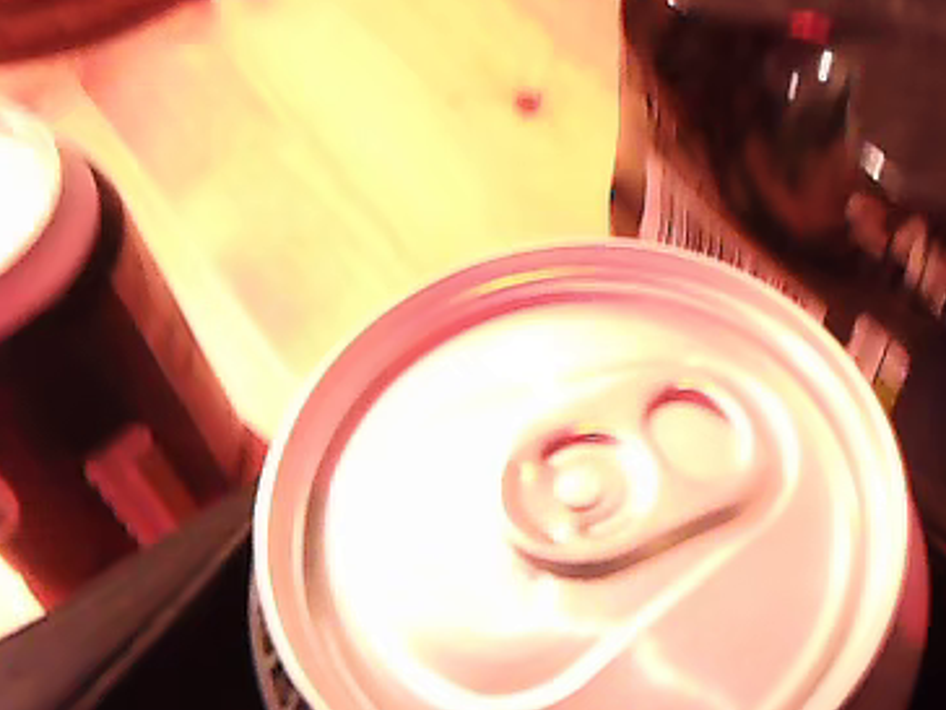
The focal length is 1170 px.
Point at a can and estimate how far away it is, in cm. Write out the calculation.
Location: (591, 583)
Endpoints: (255, 557), (923, 557)
Apparent span = 923 - 255 = 668 px
Physical span: about 5.5 cm
Distance = focal length * physical span / apparent span = 1170 * 5.5 / 668 = 9.6 cm
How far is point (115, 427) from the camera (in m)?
0.250
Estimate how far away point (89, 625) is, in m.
0.093
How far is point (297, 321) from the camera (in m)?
0.347
